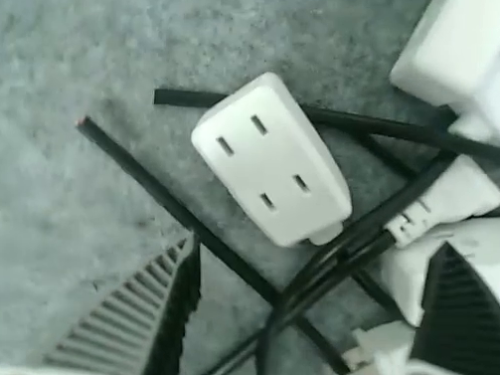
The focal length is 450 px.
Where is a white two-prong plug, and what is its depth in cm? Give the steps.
Pixel: (255, 138)
Opposite edges: (236, 198), (320, 139)
Size in the image = √((320 - 236)² + (198 - 139)²) = 103 px
Actual size ≈ 3.2 cm
Depth = focal length · actual size / size in the image = 450 · 3.2 / 103 = 14.0 cm
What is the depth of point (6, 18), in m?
0.139
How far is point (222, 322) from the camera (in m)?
0.169
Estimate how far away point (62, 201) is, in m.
0.151
